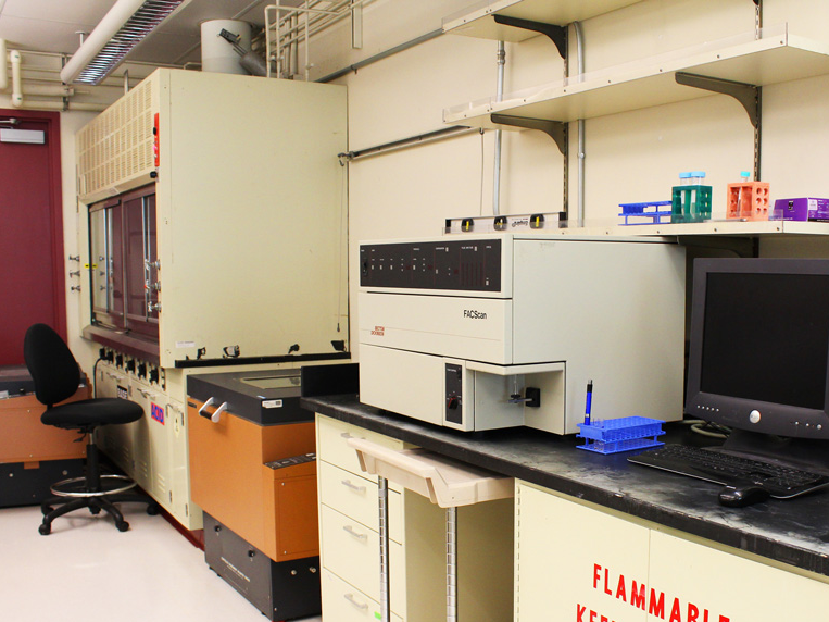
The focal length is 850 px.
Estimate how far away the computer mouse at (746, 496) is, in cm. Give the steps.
Edges: (718, 501), (769, 493)
Physical size: about 8.6 cm
Size in pixels = sqrt((769 - 718)^2 + (501 - 493)^2) = 52 px
Depth = focal length * physical size / size in pixels = 850 * 8.6 / 52 = 140.6 cm
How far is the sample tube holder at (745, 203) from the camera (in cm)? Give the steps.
Edges: (727, 200), (769, 200)
Physical size: about 9.2 cm
Size in pixels = 769 - 727 = 42 px
Depth = focal length * physical size / size in pixels = 850 * 9.2 / 42 = 186.2 cm
